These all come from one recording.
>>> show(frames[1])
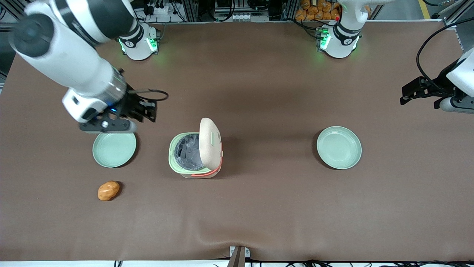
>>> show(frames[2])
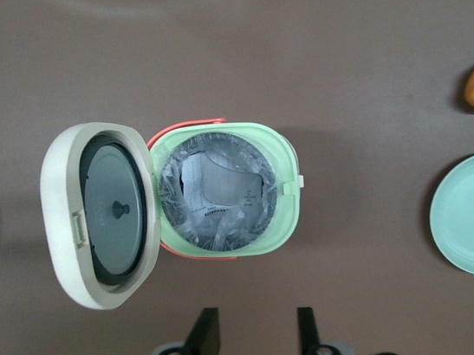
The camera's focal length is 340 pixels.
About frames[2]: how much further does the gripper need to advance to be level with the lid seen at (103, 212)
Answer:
Estimated 148 mm.
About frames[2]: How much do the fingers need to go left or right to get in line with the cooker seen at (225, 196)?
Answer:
Maybe 55 mm left.
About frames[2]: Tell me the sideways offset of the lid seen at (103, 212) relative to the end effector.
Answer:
151 mm left, approximately.
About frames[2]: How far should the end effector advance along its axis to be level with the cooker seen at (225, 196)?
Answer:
The cooker seen at (225, 196): 233 mm.
